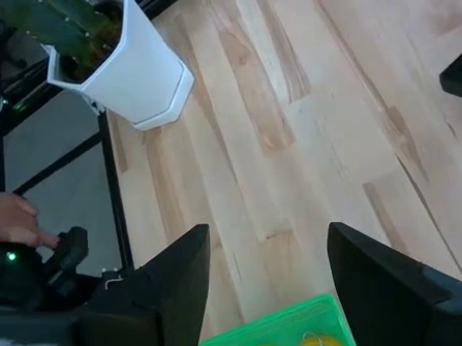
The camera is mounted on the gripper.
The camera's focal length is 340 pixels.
With 12 o'clock as straight ahead, which is closer to the direction of the orange-yellow spring keychain near column 312, row 342 for a viewer in front of the camera looking back at it: 3 o'clock or 9 o'clock?
A. 9 o'clock
B. 3 o'clock
Answer: A.
If only the gripper can be moved, which way, left or right, should it go in the camera image to line up with the orange-yellow spring keychain near column 312, row 342?
A. left
B. right
Answer: B.
